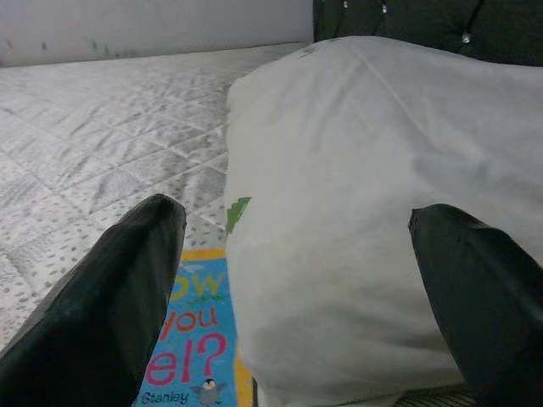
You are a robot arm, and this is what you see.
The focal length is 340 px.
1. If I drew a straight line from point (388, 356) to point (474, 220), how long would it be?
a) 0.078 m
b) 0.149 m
b
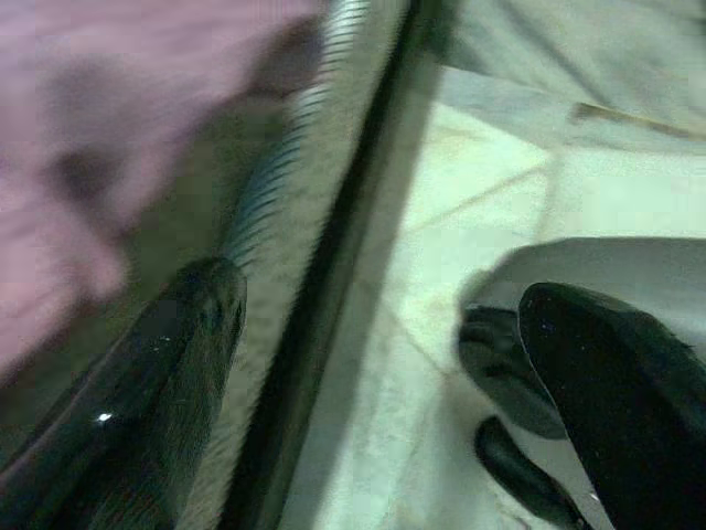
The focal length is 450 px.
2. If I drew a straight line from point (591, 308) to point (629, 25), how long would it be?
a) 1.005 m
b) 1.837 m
a
